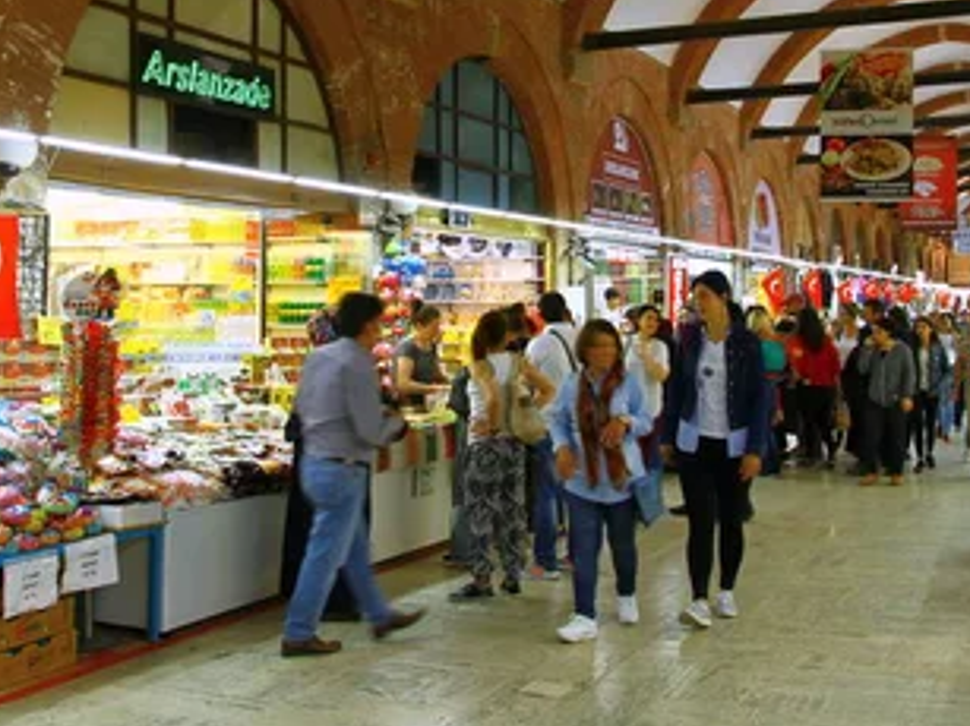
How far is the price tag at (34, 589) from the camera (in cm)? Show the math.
Endpoints: (56, 553), (4, 619)
Physical size ≈ 34.1 cm
Apparent size = √((56 - 4)² + (619 - 553)²) = 84 px
Focal length ≈ 1350 px
Depth = focal length · physical size / apparent size = 1350 · 34.1 / 84 = 548.0 cm
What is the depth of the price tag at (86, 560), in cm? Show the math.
Endpoints: (90, 537), (90, 591)
Physical size ≈ 23.0 cm
Apparent size = 591 - 537 = 54 px
Depth = focal length · physical size / apparent size = 1350 · 23.0 / 54 = 575.0 cm
